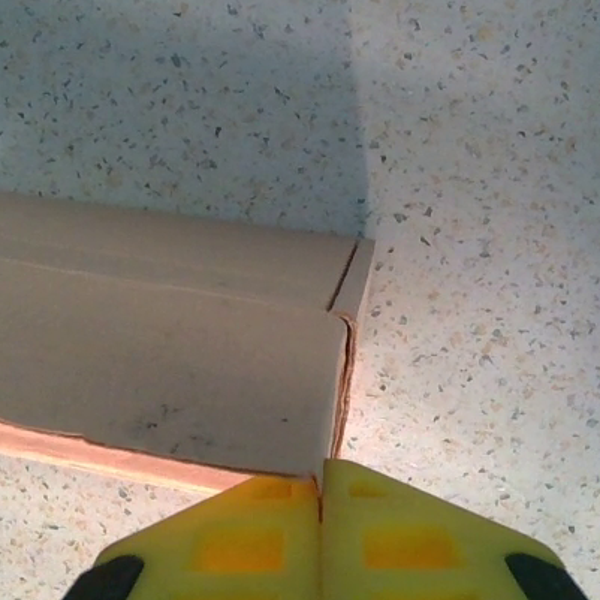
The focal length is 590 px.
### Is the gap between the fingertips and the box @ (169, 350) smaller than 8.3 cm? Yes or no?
yes

